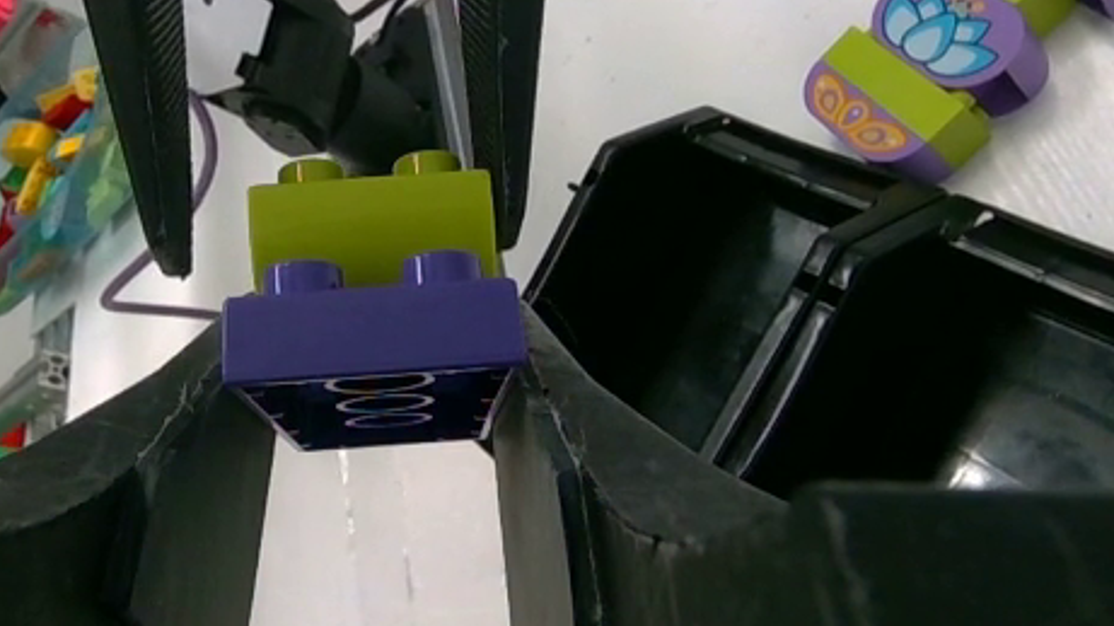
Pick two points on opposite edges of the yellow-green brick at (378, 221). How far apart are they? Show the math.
Physical size: about 3.1 cm
Opposite edges: (249, 230), (490, 215)
Size in pixels = sqrt((490 - 249)^2 + (230 - 215)^2) = 241 px
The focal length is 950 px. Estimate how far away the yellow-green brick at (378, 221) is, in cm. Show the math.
Depth = focal length * physical size / size in pixels = 950 * 3.1 / 241 = 12.2 cm
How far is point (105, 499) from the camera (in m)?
0.071
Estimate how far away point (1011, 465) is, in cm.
32.7
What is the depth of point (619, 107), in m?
0.518
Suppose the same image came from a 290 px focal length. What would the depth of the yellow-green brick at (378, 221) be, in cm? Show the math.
Depth = focal length * physical size / size in pixels = 290 * 3.1 / 241 = 3.7 cm
